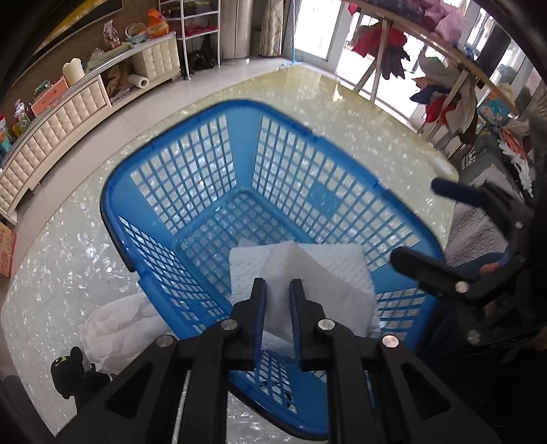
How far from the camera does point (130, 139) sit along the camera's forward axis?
0.864 metres

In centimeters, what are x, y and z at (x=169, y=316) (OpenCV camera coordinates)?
(-5.8, 4.8, 9.6)

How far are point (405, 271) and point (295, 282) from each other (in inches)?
2.45

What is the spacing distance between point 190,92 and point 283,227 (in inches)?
52.66

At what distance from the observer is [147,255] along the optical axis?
132 millimetres

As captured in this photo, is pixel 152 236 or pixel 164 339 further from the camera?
pixel 152 236

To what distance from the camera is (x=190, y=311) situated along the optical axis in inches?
4.68

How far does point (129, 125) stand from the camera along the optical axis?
0.909m

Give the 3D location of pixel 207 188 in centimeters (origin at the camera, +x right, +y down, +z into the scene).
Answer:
(-8.2, -4.8, 23.7)

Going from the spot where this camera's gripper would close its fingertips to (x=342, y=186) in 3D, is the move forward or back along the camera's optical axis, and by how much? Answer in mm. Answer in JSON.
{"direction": "forward", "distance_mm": 49}

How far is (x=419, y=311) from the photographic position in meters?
0.120

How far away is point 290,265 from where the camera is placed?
0.428 ft

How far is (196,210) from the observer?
0.799 feet

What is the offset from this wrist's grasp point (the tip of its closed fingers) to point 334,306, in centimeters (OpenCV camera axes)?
(4.0, 1.9, 0.2)

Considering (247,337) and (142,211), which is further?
(142,211)

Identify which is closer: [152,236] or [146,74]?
[152,236]

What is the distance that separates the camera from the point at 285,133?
183mm

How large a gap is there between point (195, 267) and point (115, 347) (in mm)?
142

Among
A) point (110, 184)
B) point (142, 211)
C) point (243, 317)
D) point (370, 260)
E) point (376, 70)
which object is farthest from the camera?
point (376, 70)

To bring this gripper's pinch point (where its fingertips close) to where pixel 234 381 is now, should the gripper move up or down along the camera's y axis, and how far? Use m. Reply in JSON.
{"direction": "down", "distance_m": 0.044}

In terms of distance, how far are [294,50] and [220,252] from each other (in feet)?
6.641

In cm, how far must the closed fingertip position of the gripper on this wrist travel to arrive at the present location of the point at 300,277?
1.6

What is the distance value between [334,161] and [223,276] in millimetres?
170

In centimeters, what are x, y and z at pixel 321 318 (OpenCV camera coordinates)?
(2.0, 3.9, 8.4)

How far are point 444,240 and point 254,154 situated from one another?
359 mm

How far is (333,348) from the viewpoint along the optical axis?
6.3 cm

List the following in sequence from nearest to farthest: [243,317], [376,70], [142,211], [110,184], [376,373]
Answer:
[376,373]
[243,317]
[110,184]
[142,211]
[376,70]
